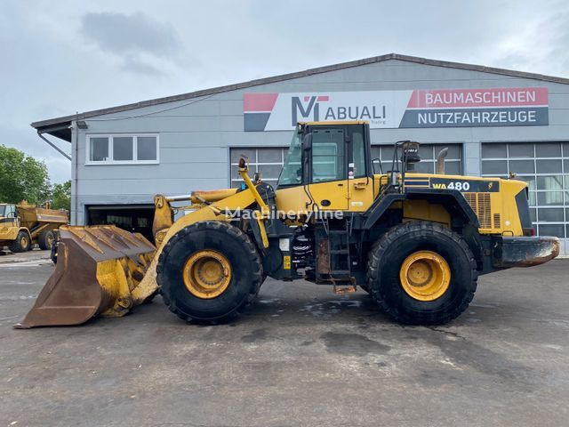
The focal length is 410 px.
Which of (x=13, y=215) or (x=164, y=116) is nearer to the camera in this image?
(x=164, y=116)

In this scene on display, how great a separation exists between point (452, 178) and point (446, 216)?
70 centimetres

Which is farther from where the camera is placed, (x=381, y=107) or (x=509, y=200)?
(x=381, y=107)

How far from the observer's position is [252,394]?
3.64m

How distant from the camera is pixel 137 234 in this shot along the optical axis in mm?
8516

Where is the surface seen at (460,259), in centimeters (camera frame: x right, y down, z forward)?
(247, 64, 578)

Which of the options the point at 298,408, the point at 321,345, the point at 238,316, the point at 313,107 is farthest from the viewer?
the point at 313,107

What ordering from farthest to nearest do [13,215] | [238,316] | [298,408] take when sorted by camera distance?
[13,215]
[238,316]
[298,408]

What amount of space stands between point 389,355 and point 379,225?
2.46 m

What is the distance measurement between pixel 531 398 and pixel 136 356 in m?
3.96

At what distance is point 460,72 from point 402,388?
45.9ft

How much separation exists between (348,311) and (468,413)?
3.60 metres

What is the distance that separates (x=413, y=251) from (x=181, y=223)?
11.5 feet

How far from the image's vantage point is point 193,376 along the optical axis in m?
4.05

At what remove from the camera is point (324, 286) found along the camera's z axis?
9.74 metres

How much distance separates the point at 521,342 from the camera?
525 cm

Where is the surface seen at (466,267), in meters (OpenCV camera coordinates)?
(2.54, 0.75, 5.77)

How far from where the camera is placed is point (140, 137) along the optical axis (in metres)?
15.0

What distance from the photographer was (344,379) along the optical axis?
3.96m

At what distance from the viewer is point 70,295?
582 cm

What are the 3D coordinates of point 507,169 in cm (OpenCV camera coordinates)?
(833, -165, 1545)

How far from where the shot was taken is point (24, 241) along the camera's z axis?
73.8 ft

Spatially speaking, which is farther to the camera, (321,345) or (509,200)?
(509,200)
